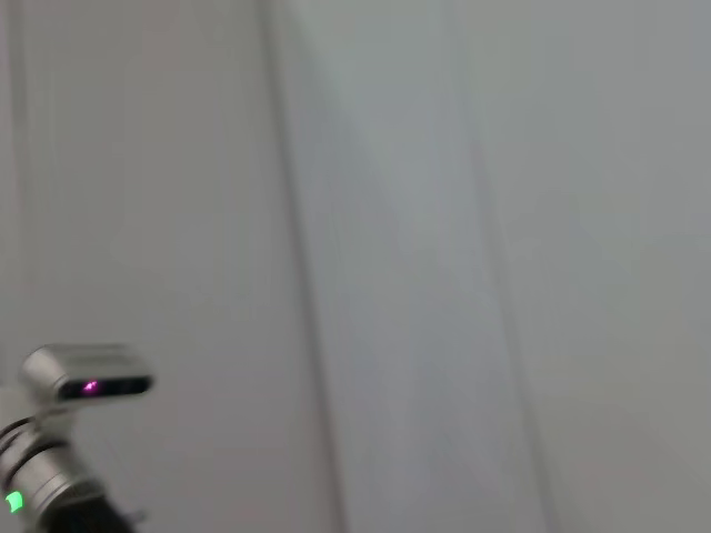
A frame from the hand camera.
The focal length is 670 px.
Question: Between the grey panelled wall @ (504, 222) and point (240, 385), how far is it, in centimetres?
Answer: 47.4 cm

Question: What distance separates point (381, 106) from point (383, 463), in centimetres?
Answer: 42.7 cm

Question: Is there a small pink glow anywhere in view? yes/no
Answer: Yes, there's a small pink glow on the dark front of the device at the lower left.

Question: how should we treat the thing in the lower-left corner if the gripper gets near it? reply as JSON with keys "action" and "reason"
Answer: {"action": "keep clear and don't grasp or bump it", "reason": "it looks like a mounted camera or sensor with a dark glossy front that could be scratched or knocked out of line"}

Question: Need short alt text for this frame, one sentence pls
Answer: A silver bar-shaped device on an arm sits at the lower left in front of a pale grey backdrop with long vertical creases or seams.

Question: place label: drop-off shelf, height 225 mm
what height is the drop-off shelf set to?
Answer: The drop-off shelf height is 225 mm.

